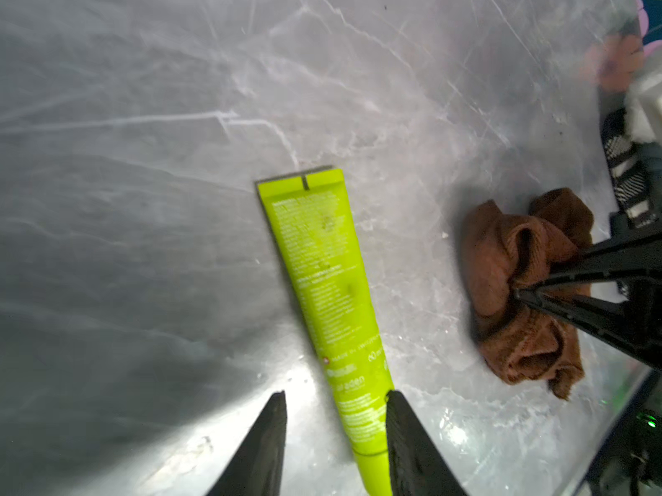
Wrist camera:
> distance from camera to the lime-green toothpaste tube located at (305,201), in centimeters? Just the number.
13.4
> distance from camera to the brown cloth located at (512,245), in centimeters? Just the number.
16.4
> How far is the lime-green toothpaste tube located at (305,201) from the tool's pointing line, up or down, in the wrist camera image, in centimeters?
4.5 up
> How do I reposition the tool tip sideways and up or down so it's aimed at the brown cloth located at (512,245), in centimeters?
9.9 to the right, 1.4 up
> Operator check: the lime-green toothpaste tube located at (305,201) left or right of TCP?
left
